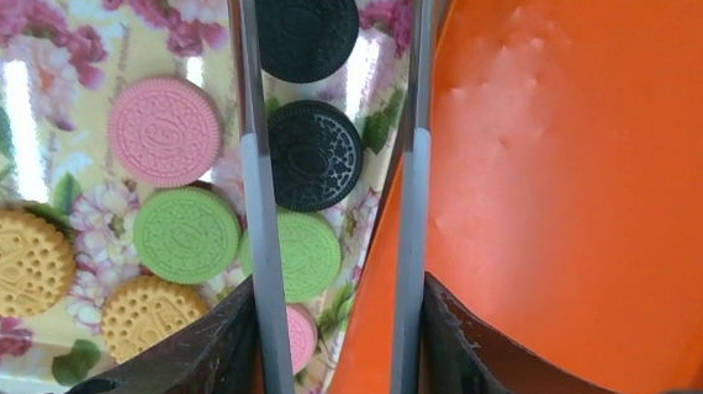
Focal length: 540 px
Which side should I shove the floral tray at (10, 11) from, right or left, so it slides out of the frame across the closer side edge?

Right.

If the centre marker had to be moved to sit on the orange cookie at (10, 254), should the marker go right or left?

Left.

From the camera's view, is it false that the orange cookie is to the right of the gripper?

Yes.

